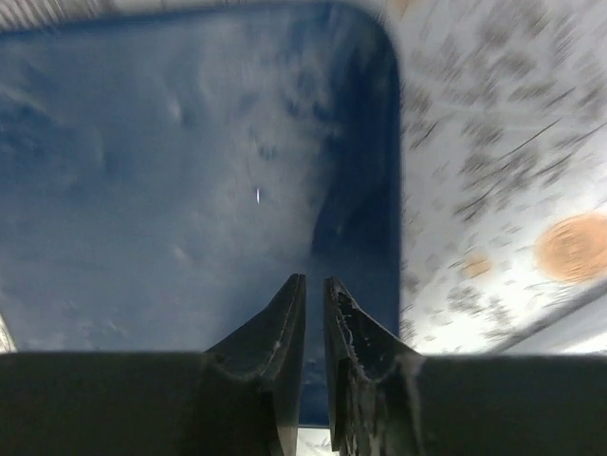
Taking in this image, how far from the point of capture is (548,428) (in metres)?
0.030

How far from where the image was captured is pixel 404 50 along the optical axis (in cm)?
18.4

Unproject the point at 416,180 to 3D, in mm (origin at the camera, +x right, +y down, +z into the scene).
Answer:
(58, -24, 207)

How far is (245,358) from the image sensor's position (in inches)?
2.95

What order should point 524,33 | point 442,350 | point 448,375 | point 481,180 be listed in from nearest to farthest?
point 448,375 < point 524,33 < point 481,180 < point 442,350

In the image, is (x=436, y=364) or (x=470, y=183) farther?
(x=470, y=183)

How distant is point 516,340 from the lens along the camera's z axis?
0.236 metres

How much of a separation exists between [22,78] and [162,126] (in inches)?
2.03

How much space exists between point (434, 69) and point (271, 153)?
0.089 meters

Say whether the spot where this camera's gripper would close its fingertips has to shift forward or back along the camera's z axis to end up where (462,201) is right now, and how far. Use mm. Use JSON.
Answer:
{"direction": "forward", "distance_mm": 59}

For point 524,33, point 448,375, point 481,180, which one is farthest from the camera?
point 481,180

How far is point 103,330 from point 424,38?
20.5 centimetres

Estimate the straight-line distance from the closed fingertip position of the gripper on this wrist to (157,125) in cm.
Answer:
8.2

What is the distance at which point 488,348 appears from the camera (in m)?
0.241

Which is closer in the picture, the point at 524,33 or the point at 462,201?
the point at 524,33

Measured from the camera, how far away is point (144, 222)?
0.176 meters

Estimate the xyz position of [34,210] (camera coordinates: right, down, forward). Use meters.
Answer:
(-0.115, -0.007, 0.179)

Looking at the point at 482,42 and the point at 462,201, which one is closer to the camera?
the point at 482,42

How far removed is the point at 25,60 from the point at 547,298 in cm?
26.6

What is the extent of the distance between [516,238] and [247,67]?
0.528 ft

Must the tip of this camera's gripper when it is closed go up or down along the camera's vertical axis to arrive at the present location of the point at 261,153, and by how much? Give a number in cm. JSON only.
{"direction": "up", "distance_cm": 4.8}

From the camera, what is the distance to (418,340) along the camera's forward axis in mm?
245

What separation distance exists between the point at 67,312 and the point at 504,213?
0.736 ft

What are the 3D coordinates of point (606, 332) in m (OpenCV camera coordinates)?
(0.168, 0.057, 0.218)

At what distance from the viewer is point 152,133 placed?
15.7cm

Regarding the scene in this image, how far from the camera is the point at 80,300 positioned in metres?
0.199

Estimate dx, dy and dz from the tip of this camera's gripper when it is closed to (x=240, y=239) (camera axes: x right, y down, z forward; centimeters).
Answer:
(-3.0, -1.5, 2.6)
